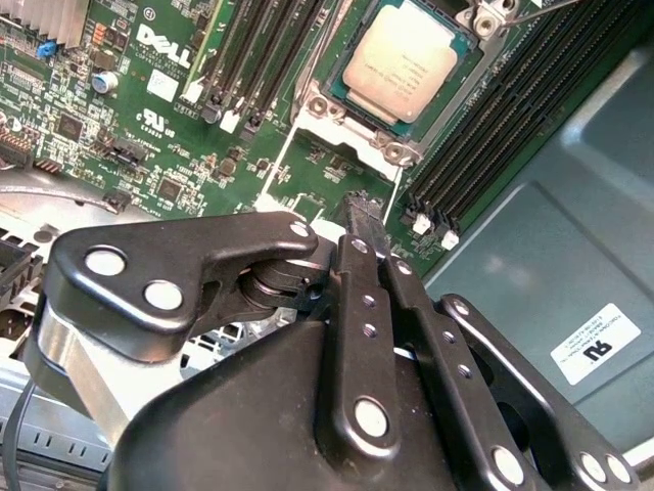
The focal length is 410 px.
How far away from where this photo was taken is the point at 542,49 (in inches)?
7.48

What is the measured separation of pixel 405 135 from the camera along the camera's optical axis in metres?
0.21

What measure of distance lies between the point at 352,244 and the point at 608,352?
0.325 ft

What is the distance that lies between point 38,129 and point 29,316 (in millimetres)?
102

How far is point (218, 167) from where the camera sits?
22.5 centimetres

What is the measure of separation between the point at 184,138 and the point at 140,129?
0.076ft

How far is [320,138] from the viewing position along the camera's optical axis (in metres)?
0.21

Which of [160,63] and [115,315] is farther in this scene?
[160,63]

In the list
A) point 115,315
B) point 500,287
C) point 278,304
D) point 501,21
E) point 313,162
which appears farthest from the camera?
point 313,162

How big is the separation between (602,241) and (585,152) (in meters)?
0.06

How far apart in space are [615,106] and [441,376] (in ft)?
0.61

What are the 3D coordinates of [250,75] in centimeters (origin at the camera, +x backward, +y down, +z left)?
(-19.4, -8.1, 3.6)

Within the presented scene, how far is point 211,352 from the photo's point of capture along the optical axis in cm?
20.2

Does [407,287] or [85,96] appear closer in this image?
[407,287]

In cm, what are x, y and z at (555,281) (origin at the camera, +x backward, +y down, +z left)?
(-17.2, 1.7, -9.9)

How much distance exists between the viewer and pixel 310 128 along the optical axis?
198 millimetres

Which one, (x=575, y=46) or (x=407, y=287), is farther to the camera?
(x=575, y=46)

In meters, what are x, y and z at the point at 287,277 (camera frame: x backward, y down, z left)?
(-0.110, 0.009, 0.010)

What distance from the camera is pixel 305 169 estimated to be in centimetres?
22.5

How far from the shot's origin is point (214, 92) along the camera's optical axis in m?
0.19

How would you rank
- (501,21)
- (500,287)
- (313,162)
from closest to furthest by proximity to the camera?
(501,21)
(500,287)
(313,162)

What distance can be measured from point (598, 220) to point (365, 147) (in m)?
0.11

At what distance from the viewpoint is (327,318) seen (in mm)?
97
